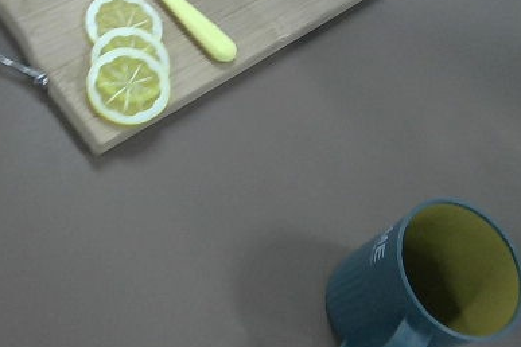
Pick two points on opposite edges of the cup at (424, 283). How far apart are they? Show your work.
Physical size: about 12.1 cm
Opposite edges: (329, 320), (513, 250)
Size in pixels = sqrt((513 - 329)^2 + (320 - 250)^2) = 197 px
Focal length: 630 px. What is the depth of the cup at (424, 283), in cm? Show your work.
Depth = focal length * physical size / size in pixels = 630 * 12.1 / 197 = 38.7 cm
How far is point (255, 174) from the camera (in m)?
0.458
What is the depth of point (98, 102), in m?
0.419
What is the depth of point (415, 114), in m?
0.528
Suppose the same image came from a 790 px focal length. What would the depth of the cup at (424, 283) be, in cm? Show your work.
Depth = focal length * physical size / size in pixels = 790 * 12.1 / 197 = 48.5 cm
